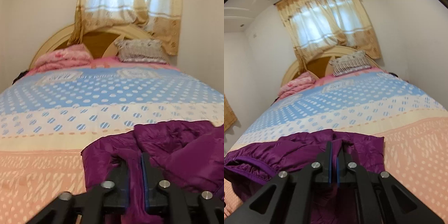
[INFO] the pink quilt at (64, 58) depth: 1.23 metres
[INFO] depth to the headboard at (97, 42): 1.59 metres
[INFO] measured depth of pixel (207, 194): 0.05 metres
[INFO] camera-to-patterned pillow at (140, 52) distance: 1.47 metres
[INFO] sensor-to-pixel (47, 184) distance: 0.24 metres
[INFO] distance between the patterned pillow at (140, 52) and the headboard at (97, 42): 0.55 metres
